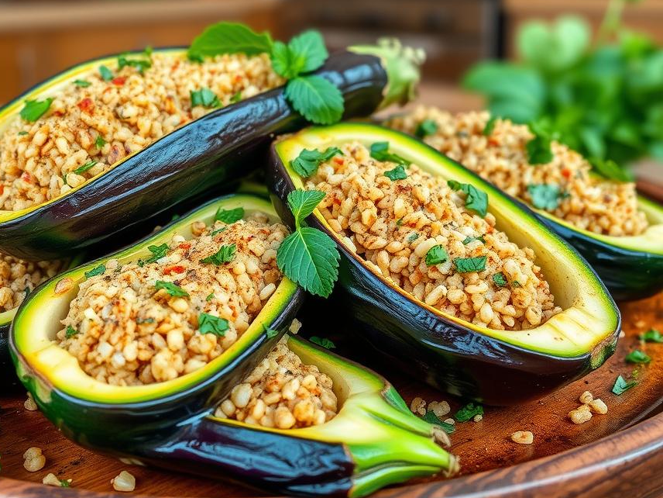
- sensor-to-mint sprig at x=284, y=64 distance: 467 millimetres
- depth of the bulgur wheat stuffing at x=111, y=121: 445 millimetres
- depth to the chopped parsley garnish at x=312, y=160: 435 millimetres
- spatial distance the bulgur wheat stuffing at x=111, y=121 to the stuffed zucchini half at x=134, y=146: 14 millimetres
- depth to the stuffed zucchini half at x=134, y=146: 440 millimetres
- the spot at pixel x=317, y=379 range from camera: 393 millimetres
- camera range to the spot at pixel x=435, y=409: 411 millimetres
